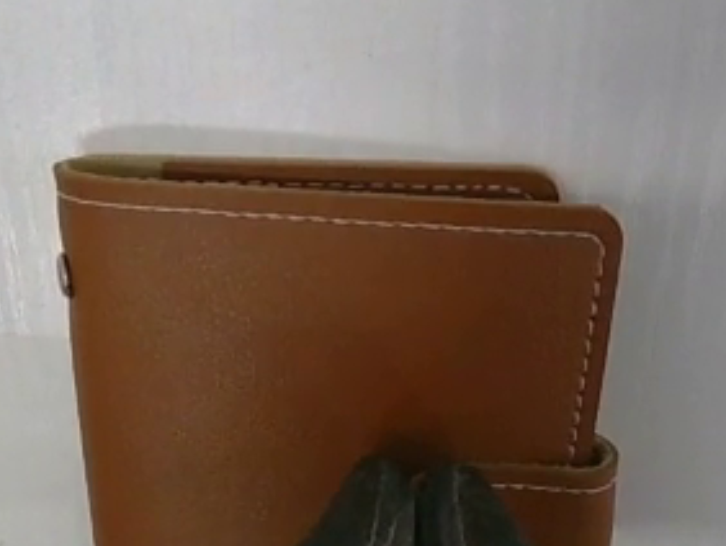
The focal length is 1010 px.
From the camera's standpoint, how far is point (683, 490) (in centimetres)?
16.4

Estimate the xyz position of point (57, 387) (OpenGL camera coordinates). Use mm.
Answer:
(-50, -19, -168)

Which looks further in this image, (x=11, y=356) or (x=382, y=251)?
(x=11, y=356)

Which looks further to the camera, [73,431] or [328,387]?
[73,431]

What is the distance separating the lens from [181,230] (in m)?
0.14

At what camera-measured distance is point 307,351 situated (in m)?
0.14

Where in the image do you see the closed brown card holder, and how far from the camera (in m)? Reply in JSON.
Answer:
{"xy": [315, 330], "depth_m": 0.142}

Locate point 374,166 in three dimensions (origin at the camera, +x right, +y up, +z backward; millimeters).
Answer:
(2, 15, -149)

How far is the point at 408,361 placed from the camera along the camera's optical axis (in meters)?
0.14

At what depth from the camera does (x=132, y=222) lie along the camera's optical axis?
0.14 metres

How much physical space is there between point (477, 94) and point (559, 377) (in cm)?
4.2

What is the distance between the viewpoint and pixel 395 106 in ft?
0.49

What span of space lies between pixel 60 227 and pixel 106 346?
0.058 feet

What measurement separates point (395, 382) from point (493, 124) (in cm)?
4.0

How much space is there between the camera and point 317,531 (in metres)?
0.11

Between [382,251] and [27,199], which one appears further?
[27,199]

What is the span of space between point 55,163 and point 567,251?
7.7 cm

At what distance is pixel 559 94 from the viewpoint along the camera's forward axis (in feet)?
0.48
